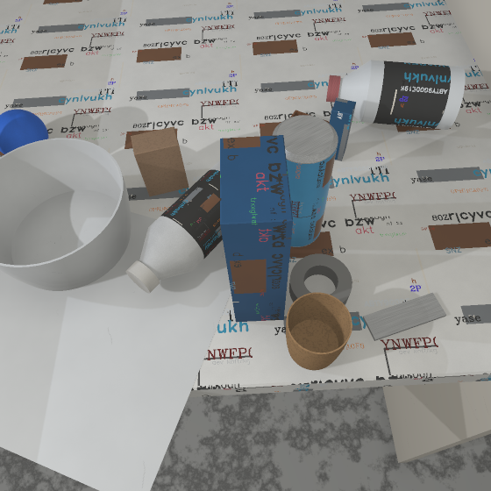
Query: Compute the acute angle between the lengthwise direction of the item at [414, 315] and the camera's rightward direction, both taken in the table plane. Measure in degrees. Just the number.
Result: 18
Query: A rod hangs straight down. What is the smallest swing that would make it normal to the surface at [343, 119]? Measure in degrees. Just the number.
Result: 90
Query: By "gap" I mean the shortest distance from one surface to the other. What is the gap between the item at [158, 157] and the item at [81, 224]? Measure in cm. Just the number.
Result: 2
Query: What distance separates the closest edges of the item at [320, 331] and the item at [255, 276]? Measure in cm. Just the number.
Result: 1
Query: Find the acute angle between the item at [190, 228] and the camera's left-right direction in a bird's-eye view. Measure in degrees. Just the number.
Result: 52
